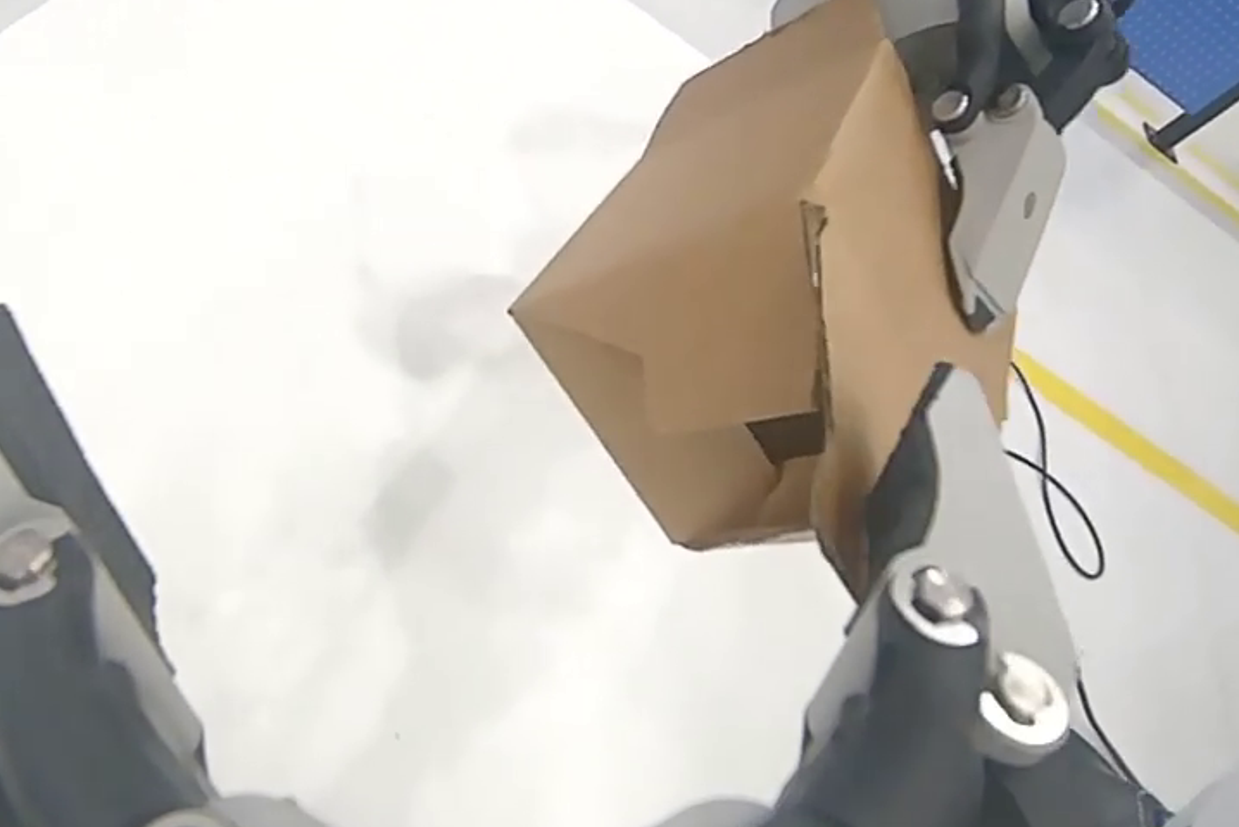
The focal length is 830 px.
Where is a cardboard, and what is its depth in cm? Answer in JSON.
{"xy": [748, 316], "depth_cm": 14.9}
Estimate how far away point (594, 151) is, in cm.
54.5
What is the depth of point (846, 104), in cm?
16.8
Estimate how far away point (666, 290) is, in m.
0.17
